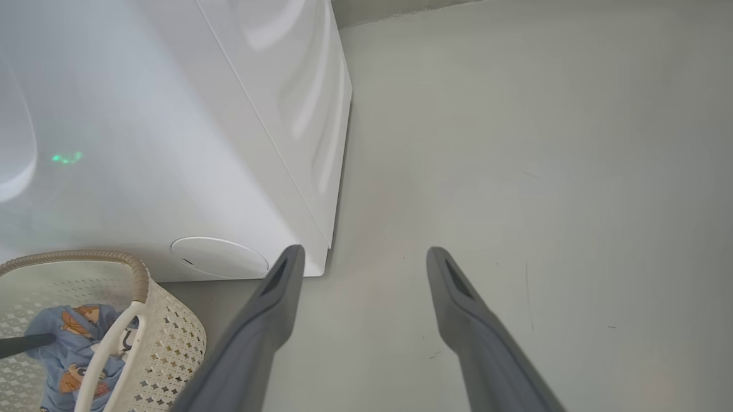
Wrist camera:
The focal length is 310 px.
For the point at x=627, y=92 and the basket located at x=161, y=349, which is farther from the camera?
The point at x=627, y=92 is more distant.
What distance is the round white cap located at x=219, y=257 from the camera at? (in centimetres)
Looks like 34.0 cm.
closest to cam between the point at x=360, y=348 and the point at x=364, y=51?
Should be the point at x=360, y=348.
Not the pixel distance, the real one: how far is the round white cap located at x=219, y=257 from the basket located at x=161, y=349? (in centimetres)
approx 10.1 cm
how far apart the point at x=364, y=51 and the point at x=652, y=38
(in centimetres)
It comes to 55.8 cm.
Report the point-to-point distance between the point at x=161, y=367 and the point at x=627, y=92. (in centimetres)
Straight line: 71.0 cm.
